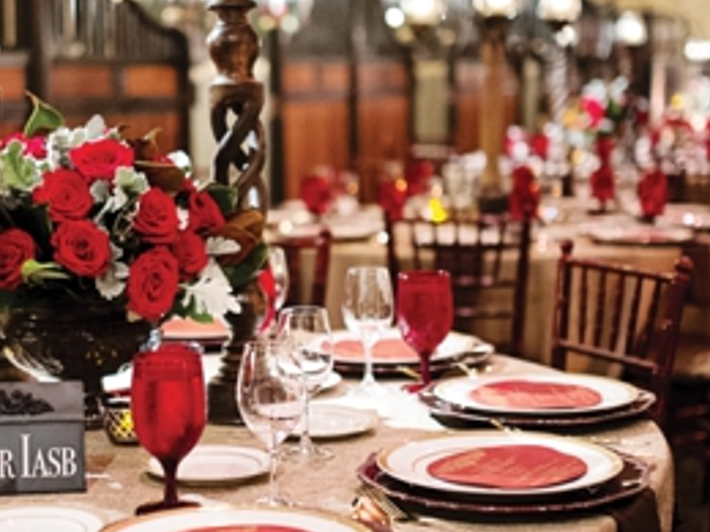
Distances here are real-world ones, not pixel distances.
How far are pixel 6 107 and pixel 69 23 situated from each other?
0.79 m

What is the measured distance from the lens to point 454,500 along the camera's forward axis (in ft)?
6.03

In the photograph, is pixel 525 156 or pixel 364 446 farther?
pixel 525 156

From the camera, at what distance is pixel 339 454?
214 cm

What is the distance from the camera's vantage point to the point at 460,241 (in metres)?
4.59

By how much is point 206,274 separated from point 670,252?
278 cm

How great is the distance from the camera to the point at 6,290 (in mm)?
2094

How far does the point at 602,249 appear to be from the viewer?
474 centimetres

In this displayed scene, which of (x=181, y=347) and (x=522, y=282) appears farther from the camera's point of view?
(x=522, y=282)

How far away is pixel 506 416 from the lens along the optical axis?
2.25 m

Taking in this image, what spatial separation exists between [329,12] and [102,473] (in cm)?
724

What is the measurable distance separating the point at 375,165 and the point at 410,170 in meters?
0.59

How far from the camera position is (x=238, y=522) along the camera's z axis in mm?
1703

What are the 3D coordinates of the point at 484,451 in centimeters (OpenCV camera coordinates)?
(17, 24, 204)

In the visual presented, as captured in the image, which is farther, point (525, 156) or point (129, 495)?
point (525, 156)

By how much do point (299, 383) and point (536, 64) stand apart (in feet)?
45.8

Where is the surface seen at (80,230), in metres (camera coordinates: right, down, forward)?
(-0.37, -0.05, 2.02)

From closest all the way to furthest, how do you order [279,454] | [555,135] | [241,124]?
1. [279,454]
2. [241,124]
3. [555,135]

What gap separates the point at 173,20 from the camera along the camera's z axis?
11.2 meters

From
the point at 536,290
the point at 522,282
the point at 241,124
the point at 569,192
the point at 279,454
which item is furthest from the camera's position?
the point at 569,192

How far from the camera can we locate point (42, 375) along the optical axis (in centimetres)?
217

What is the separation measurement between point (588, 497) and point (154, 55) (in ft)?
15.5

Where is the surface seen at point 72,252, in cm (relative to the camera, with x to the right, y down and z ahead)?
(-38, -2, 202)
